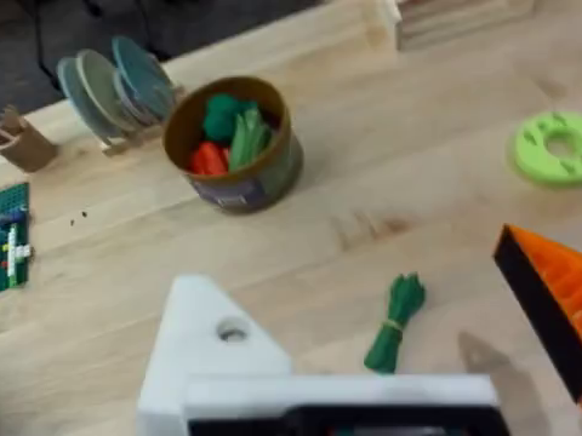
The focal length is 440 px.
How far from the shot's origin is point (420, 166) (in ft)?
1.651

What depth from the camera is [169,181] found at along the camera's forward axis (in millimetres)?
578

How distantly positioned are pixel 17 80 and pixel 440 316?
2589 mm

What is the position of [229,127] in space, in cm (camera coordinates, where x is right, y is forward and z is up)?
(-6.6, 47.9, 9.8)

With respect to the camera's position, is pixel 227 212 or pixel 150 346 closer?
pixel 150 346

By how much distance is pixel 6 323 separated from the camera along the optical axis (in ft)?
1.752

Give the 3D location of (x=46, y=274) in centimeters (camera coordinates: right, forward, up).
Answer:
(-30.6, 55.4, -7.1)

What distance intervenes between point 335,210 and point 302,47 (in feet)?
0.910

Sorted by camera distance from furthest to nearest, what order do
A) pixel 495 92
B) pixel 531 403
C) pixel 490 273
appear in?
pixel 495 92 > pixel 490 273 > pixel 531 403

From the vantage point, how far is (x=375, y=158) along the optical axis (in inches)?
20.57

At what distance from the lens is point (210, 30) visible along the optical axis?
7.017 ft

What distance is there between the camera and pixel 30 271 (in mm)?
562

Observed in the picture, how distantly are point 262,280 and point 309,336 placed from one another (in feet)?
0.267

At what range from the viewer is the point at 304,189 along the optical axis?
0.524m

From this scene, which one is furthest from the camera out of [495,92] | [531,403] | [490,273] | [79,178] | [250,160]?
[79,178]

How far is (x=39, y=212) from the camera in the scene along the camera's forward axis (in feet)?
1.990

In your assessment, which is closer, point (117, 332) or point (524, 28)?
point (117, 332)

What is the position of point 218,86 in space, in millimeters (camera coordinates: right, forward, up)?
(-82, 504, 149)

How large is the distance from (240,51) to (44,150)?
320 millimetres

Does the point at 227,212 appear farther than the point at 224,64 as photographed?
No

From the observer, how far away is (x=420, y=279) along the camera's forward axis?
0.443 m

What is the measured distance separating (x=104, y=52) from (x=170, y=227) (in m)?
2.058

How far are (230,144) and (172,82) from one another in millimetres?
233
